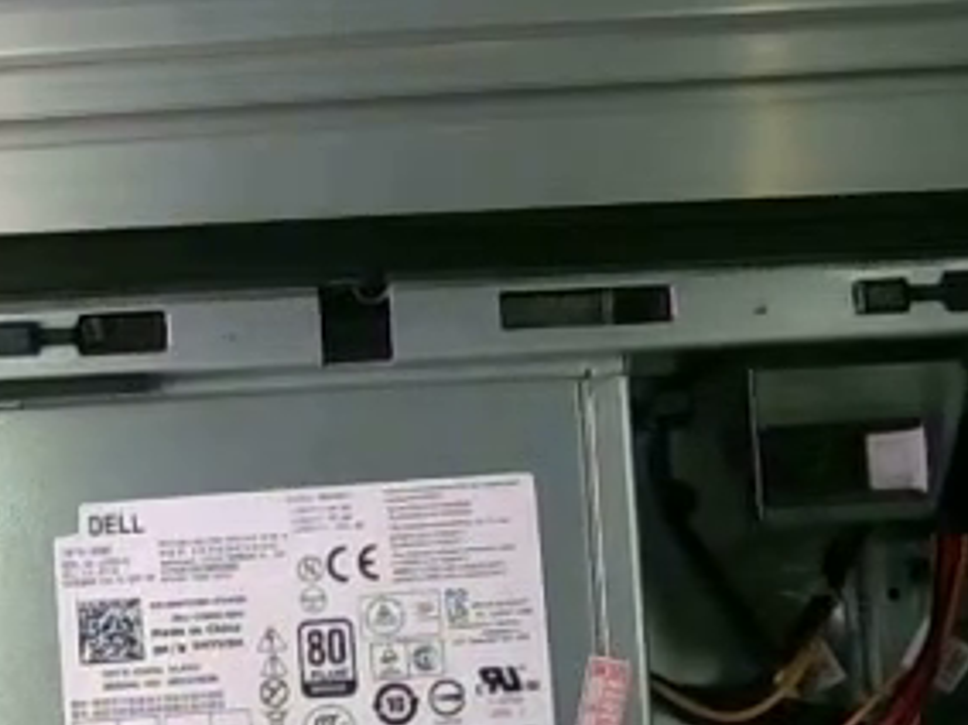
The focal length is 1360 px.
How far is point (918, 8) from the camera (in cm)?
38.7
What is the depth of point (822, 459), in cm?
22.2
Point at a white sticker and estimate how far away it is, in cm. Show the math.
Pixel: (309, 620)
Opposite edges: (58, 641), (542, 606)
Size in the image = √((542 - 58)² + (641 - 606)²) = 485 px
Actual size ≈ 7.7 cm
Distance from the camera = focal length · actual size / size in the image = 1360 · 7.7 / 485 = 21.6 cm
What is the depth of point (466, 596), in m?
0.22
